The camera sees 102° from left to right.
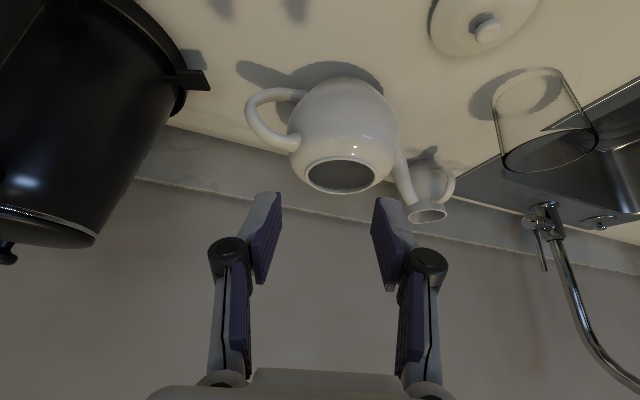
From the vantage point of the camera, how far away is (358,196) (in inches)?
19.48

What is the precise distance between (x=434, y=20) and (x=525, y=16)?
0.254 feet

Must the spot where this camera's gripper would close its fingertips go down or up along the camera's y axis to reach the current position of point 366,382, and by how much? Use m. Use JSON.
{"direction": "down", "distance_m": 0.025}

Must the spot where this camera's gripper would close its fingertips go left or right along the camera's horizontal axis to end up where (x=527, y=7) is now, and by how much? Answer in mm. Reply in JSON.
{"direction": "right", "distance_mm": 175}

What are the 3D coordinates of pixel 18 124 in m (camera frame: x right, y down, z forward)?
(-0.220, -0.055, 0.188)

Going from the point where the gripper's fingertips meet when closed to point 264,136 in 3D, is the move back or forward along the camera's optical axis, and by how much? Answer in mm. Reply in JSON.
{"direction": "forward", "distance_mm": 130}

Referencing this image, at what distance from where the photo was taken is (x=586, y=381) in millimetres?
539

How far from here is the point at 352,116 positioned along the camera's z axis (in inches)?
10.18

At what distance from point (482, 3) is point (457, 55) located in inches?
2.13

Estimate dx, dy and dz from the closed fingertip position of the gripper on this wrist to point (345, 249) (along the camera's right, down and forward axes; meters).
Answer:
(0.041, 0.073, 0.318)

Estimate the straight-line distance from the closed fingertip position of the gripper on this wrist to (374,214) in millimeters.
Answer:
27

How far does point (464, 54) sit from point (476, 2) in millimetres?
54

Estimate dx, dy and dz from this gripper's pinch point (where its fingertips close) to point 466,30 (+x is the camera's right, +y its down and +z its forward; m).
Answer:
(0.130, -0.168, 0.100)

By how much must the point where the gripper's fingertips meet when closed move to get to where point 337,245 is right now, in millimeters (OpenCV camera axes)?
(27, 66, 316)

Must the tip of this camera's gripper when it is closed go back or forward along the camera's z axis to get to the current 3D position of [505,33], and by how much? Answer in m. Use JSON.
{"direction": "forward", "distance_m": 0.105}

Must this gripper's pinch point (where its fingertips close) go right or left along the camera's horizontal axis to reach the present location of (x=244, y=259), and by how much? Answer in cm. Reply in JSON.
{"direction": "left", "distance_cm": 3.3}

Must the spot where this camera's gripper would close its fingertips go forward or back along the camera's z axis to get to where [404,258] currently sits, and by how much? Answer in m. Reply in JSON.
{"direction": "back", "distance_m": 0.025}

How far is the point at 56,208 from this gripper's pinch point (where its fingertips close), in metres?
0.217

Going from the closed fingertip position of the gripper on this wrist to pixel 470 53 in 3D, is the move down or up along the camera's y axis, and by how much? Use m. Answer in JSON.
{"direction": "up", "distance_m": 0.163}

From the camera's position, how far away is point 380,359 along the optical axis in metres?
0.404
